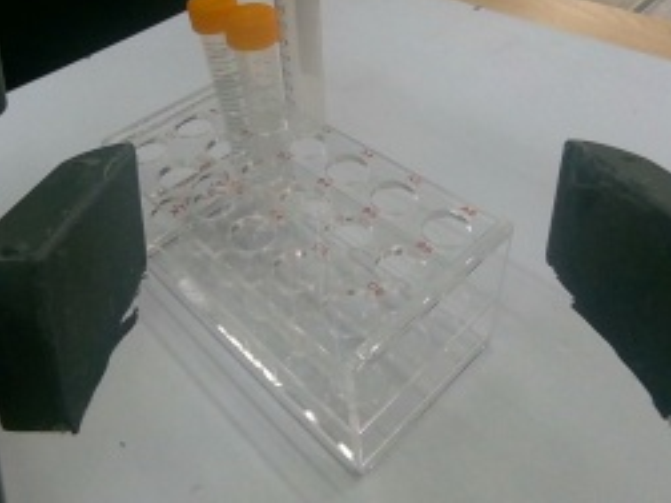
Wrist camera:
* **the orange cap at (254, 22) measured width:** 1.8 centimeters.
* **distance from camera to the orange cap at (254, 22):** 21.9 centimeters.
